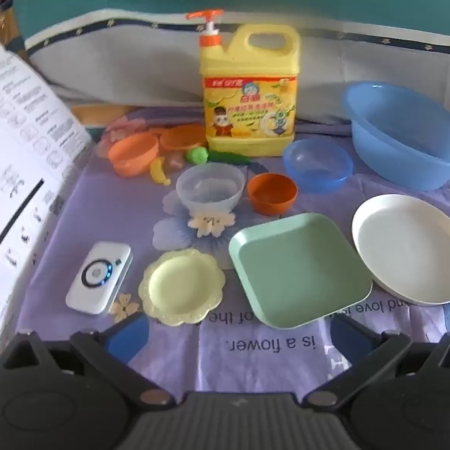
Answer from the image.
Question: How much is the width of the orange bowl at (272, 192)?
A: 127mm B: 66mm C: 35mm D: 244mm
Answer: B

Question: Verify: width of the small yellow scalloped plate at (181, 287) > 46mm?
A: Yes B: No
Answer: A

Question: What depth would a depth sensor at the camera report for the small blue bowl at (317, 163)?
A: 243mm B: 449mm
Answer: B

Question: Along the viewing direction, how far away is the yellow detergent jug at (249, 83)?
A: 372mm B: 200mm C: 108mm
Answer: A

Question: Between the orange bowl at (272, 192) and the square green plate at (300, 272), which is at greater depth?
A: the square green plate B: the orange bowl
Answer: B

